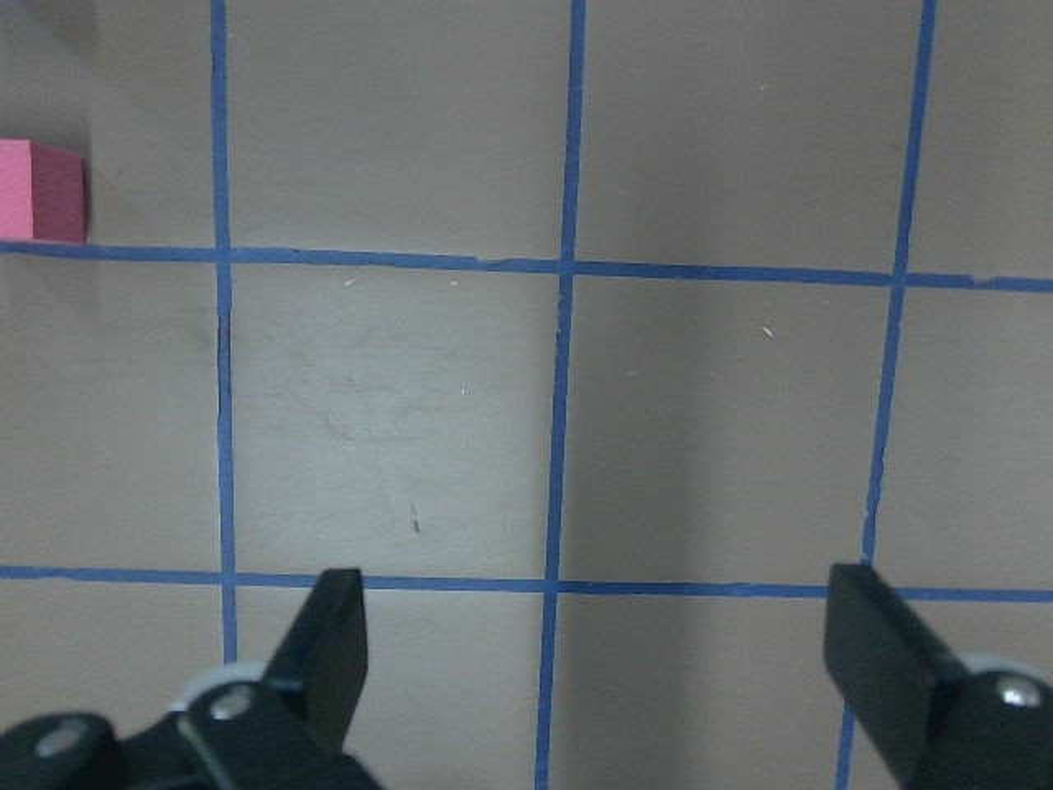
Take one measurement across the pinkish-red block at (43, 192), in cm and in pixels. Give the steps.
Physical size ≈ 6.0 cm
Edges: (43, 145), (43, 242)
Size in pixels = 242 - 145 = 97 px
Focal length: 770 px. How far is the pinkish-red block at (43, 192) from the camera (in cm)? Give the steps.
Depth = focal length × physical size / size in pixels = 770 × 6.0 / 97 = 47.6 cm
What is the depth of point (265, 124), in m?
0.524
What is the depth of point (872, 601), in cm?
12.5
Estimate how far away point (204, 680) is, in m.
0.583
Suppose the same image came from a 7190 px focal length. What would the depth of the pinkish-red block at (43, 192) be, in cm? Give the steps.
Depth = focal length × physical size / size in pixels = 7190 × 6.0 / 97 = 444.7 cm
